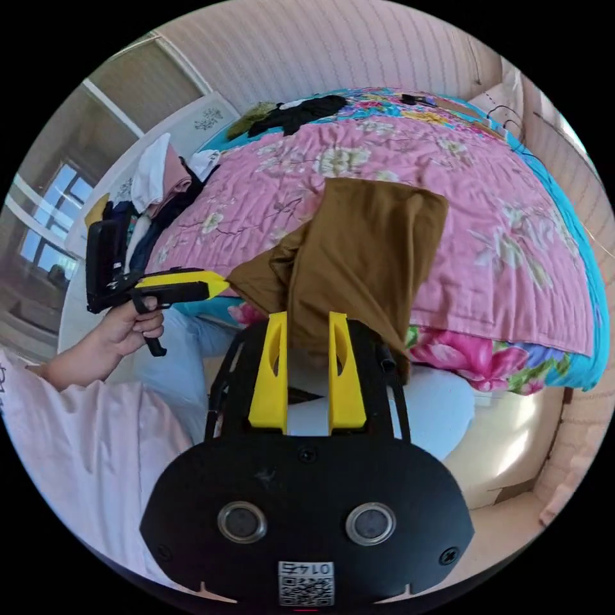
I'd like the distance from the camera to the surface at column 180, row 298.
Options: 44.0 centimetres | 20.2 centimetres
20.2 centimetres
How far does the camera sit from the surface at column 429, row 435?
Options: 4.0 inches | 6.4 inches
6.4 inches
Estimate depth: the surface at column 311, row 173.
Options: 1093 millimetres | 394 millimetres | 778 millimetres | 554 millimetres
394 millimetres
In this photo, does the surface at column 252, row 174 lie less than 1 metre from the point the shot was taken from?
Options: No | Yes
Yes
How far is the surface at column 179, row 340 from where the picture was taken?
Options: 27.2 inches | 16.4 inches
16.4 inches
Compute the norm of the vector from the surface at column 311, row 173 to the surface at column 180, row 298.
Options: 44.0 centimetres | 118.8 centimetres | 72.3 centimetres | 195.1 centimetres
44.0 centimetres
